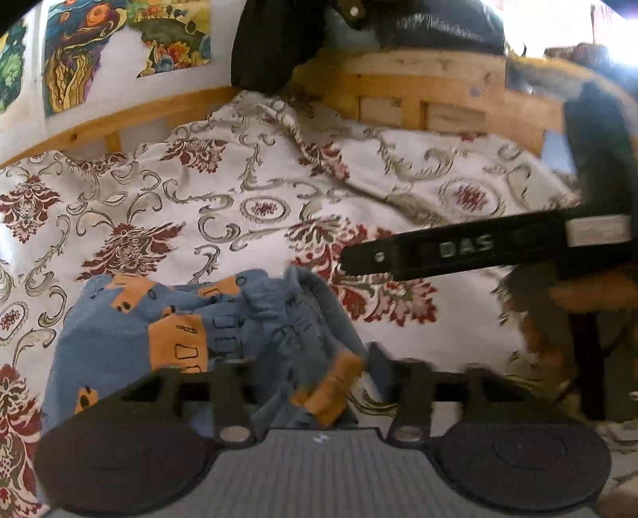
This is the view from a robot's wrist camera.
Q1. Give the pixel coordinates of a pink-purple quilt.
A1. not found

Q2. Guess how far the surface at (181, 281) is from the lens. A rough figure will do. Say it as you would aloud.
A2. twenty-nine centimetres

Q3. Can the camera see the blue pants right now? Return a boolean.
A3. true

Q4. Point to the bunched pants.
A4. (167, 335)

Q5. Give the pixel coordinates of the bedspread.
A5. (247, 191)

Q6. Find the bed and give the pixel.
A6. (278, 191)

